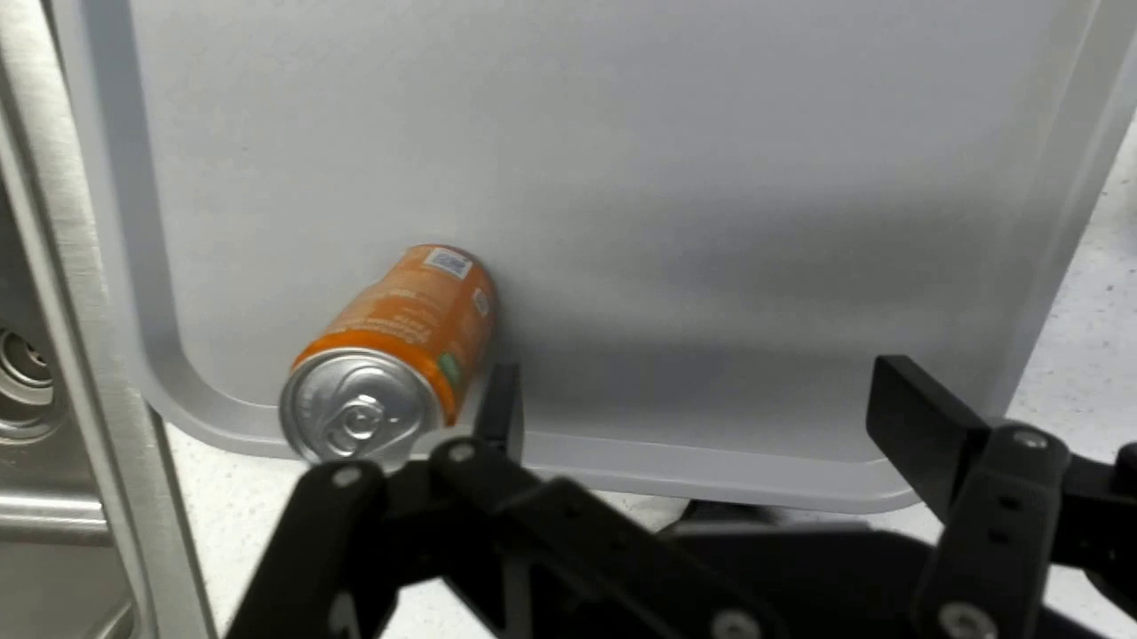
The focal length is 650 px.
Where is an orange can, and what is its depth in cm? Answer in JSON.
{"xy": [377, 384], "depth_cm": 20.5}
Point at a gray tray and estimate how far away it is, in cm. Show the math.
Position in the image: (764, 189)
Edges: (104, 256), (1070, 256)
Size in pixels = 1070 - 104 = 966 px
Physical size ≈ 42.3 cm
Distance = focal length × physical size / size in pixels = 650 × 42.3 / 966 = 28.5 cm
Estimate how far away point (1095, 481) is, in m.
0.112
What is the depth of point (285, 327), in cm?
31.2
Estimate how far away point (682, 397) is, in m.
0.321
